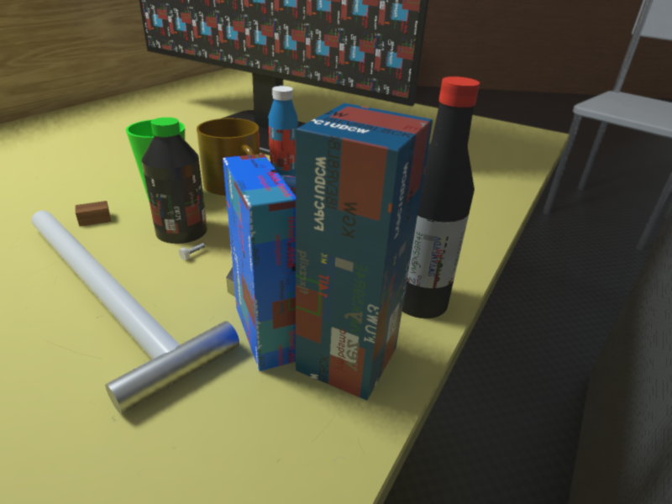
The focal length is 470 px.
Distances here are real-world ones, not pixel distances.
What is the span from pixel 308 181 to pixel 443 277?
205 millimetres

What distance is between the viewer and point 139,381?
37.1cm

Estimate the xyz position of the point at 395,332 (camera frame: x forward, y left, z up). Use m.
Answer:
(0.422, -0.053, -0.072)

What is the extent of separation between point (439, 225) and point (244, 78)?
1.04 meters

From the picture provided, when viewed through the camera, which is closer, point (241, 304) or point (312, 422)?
point (312, 422)

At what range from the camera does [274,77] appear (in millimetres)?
855

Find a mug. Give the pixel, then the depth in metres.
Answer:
(223, 148), 0.659 metres

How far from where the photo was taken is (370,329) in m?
0.35

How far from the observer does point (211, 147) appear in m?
0.66

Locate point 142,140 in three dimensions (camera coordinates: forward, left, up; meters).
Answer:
(0.601, 0.248, 0.142)

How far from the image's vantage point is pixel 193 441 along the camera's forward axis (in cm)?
35.6

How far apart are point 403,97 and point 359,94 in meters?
0.08

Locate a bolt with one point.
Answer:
(187, 252)

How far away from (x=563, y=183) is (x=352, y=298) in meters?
2.30

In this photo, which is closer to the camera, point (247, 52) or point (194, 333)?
point (194, 333)

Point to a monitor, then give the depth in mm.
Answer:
(296,44), 798 mm

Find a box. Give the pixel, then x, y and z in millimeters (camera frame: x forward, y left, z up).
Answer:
(263, 256), at (353, 55, -3)

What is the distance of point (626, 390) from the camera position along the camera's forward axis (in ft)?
2.71

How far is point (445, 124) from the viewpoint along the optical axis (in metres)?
0.39

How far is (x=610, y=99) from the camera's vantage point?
1910 mm

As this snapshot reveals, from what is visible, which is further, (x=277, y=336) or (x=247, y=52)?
(x=247, y=52)
